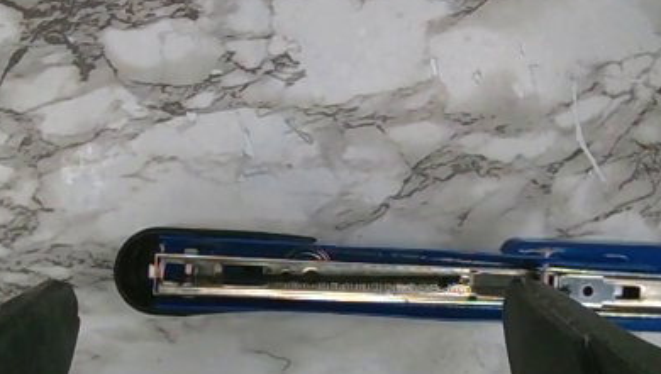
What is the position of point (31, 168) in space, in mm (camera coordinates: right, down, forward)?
(-100, -6, 245)

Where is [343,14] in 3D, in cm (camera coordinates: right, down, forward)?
(0.5, -6.2, 26.6)

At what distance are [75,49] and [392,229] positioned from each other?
12.7cm

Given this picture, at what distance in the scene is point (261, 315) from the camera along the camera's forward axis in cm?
26.0

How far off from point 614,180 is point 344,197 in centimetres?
10.8

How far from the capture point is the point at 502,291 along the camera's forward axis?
250 mm

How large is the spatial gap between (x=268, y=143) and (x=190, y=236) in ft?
0.157

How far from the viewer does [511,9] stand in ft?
0.912

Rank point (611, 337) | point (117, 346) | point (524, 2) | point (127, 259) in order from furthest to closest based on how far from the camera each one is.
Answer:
point (524, 2), point (117, 346), point (127, 259), point (611, 337)

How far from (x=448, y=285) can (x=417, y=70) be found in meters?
0.080

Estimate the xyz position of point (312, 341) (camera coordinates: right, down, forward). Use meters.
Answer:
(-0.006, 0.056, 0.264)

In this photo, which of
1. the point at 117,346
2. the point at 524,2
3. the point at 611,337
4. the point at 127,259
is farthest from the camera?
the point at 524,2

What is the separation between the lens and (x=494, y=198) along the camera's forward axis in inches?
10.91

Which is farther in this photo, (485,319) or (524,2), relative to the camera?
(524,2)

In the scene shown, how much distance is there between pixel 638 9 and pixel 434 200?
11.2cm

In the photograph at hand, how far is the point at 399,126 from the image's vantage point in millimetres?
270

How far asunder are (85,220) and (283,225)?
6.8cm

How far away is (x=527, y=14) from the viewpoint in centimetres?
28.0

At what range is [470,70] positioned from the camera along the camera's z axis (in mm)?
275

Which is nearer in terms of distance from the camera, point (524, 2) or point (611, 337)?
point (611, 337)

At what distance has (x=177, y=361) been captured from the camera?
255 millimetres

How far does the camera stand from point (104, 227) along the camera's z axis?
25.0 centimetres
